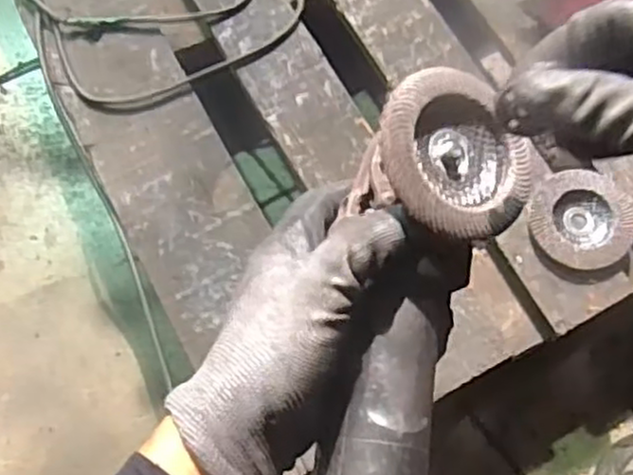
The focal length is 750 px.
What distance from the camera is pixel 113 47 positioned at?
765 millimetres

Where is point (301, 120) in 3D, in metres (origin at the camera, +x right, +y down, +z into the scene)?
(-0.014, -0.114, 0.733)

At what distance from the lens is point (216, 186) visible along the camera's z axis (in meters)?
0.720

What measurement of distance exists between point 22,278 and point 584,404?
2.056 ft

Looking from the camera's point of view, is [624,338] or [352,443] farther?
[624,338]

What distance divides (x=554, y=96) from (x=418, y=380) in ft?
0.486

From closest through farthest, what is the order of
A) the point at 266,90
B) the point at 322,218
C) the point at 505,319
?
the point at 322,218 < the point at 505,319 < the point at 266,90

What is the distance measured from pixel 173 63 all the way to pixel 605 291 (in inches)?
18.63

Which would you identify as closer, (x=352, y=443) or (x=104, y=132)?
(x=352, y=443)

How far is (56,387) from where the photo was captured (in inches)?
31.45

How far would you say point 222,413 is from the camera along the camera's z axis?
1.028 ft

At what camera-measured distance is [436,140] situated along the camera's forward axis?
365mm

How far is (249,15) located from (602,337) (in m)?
0.505

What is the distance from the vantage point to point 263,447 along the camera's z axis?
32.2 centimetres

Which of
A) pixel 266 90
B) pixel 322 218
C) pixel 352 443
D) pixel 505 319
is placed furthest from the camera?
pixel 266 90

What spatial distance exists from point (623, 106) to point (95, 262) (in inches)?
26.63

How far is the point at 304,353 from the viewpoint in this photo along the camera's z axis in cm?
32.4

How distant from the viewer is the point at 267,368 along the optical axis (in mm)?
317

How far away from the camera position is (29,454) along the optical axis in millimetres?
781

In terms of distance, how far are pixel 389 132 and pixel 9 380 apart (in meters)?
0.615

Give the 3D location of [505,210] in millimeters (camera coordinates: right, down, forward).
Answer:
(93, -13, 364)

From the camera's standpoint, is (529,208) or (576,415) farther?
(576,415)

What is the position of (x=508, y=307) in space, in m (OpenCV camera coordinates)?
(0.177, 0.065, 0.682)
